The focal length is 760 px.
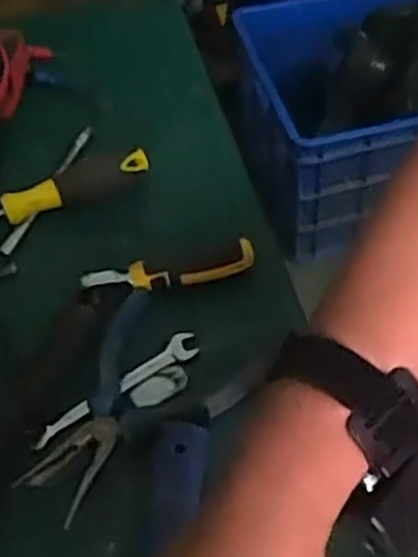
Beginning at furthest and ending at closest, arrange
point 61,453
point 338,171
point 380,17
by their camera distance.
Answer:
point 380,17, point 338,171, point 61,453

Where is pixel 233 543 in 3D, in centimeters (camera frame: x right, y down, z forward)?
(1.0, 9.8, 29.4)

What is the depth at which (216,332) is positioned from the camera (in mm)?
528

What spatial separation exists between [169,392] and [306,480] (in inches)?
8.39

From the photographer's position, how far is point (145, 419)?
474 millimetres

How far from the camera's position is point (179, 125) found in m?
0.658

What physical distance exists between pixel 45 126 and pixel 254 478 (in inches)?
17.01

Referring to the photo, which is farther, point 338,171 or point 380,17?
point 380,17

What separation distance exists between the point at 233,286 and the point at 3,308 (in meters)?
0.160

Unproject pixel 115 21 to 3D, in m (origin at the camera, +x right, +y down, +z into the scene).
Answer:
(-0.102, -0.284, 0.832)

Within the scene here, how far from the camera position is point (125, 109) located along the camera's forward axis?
66.8 cm

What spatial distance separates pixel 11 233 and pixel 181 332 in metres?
0.158

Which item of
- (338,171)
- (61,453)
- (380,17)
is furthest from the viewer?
(380,17)

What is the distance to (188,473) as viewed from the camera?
0.450 meters

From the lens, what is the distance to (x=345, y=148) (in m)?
1.360

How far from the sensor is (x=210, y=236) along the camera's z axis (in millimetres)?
570

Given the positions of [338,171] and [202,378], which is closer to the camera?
[202,378]

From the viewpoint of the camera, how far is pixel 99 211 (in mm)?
593

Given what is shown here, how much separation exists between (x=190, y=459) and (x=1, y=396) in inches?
5.24

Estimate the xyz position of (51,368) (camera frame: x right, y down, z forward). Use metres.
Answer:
(-0.100, 0.057, 0.514)

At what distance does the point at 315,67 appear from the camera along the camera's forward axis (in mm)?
1492

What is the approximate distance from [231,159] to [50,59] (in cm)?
23.1
